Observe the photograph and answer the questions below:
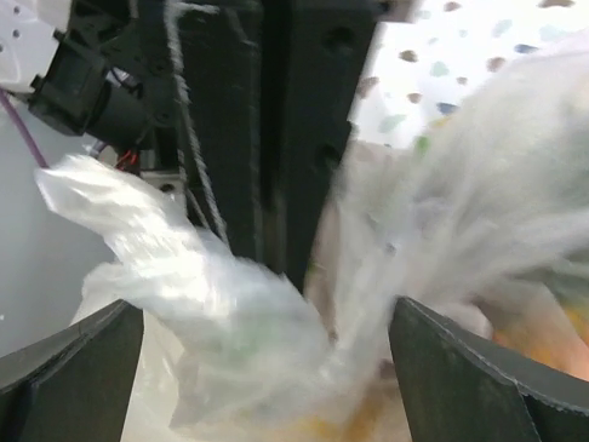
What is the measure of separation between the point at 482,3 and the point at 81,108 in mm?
349

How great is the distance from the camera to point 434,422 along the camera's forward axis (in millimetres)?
108

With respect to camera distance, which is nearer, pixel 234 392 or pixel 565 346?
pixel 234 392

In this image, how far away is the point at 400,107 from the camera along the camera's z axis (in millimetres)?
353

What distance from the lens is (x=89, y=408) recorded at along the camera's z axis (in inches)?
3.94

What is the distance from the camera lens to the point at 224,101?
0.124m

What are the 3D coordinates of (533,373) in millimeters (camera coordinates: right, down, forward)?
(43, 27, 85)

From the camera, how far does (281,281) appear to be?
0.143 meters

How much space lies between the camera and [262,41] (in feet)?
0.413

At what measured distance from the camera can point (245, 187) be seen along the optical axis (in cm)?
13.5

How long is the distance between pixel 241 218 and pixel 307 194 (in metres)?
0.020

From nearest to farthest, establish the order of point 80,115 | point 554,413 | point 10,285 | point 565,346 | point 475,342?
point 554,413
point 475,342
point 565,346
point 80,115
point 10,285

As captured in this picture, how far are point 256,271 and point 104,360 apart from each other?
0.162 feet

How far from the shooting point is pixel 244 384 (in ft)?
0.462

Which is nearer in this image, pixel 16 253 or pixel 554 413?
pixel 554 413

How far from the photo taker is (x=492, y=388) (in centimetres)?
8.1

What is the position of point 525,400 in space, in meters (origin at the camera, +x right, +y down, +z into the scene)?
(0.035, 0.027, 0.072)

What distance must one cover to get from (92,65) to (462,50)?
0.324 metres

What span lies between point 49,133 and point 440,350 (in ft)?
2.428

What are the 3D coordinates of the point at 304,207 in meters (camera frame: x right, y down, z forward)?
(0.003, -0.004, 0.140)

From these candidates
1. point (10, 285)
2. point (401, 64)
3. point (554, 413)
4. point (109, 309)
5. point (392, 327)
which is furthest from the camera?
point (10, 285)

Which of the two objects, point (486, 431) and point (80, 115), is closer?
point (486, 431)

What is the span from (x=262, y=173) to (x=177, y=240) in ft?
0.104
